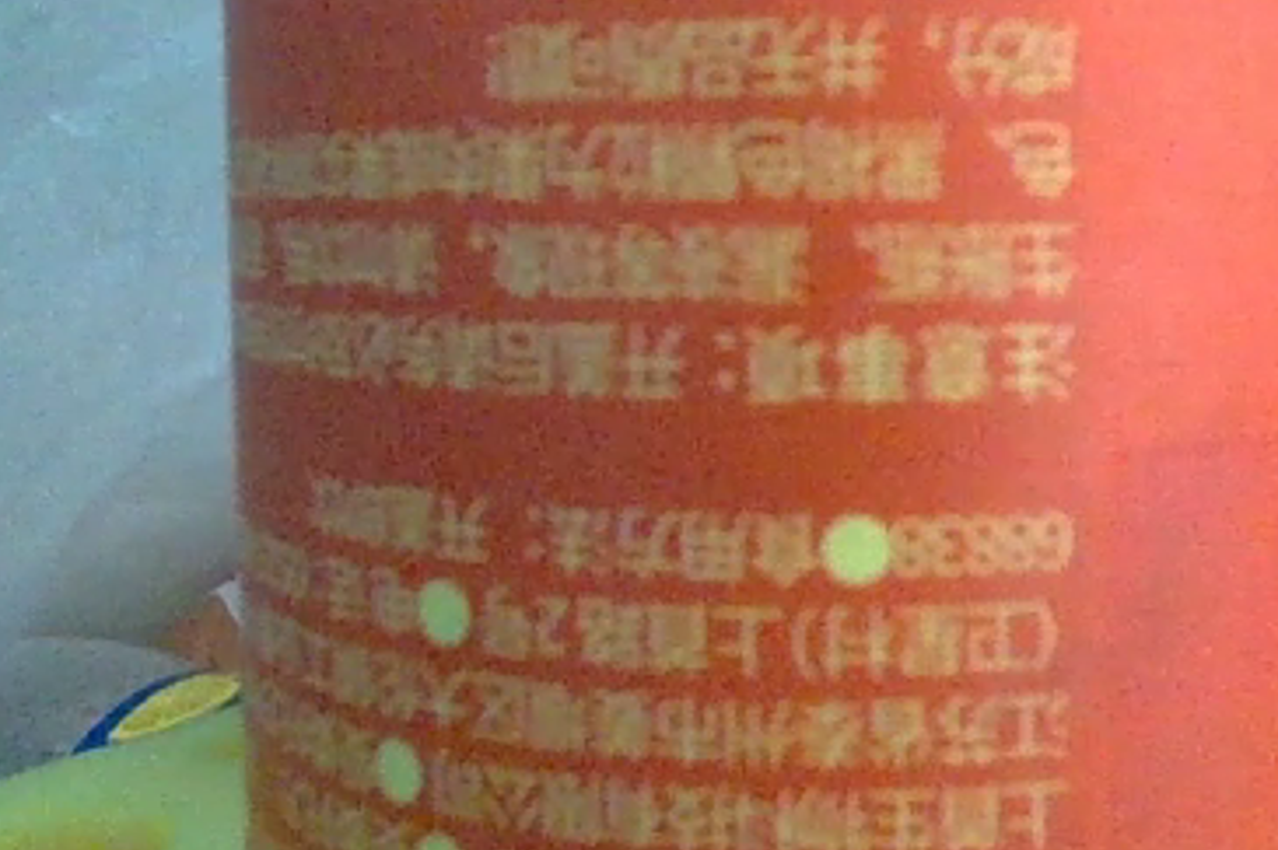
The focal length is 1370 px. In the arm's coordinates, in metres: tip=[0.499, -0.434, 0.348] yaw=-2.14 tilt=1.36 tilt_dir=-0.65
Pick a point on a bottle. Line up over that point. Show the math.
Bottle: at (828, 393)
Going straight down, the gripper lands at: (837, 753)
Error right in the picture ≈ -0.018 m
Error up in the picture ≈ -0.017 m (measured in the arm's xy plane; from this camera angle, the point appears above the landing spot)
Picture right, in the arm's axes = (cos(yaw), sin(yaw)) = (cos(-2.14), sin(-2.14)) = (-0.539, -0.842)
Picture up, in the arm's axes = (-sin(yaw), cos(yaw)) = (0.842, -0.539)
Move = error right * picture right + error up * picture up = -0.018 * (-0.539, -0.842) + (-0.017) * (0.842, -0.539) = (-0.005, 0.024) m
New position = tip + move = (0.499, -0.434) + (-0.005, 0.024) = (0.494, -0.410) m
Distance to move = sqrt((-0.005)^2 + 0.024^2) = 0.025 m
Already lined up (within 0.02 m)? 0.025 >= 0.02, so no
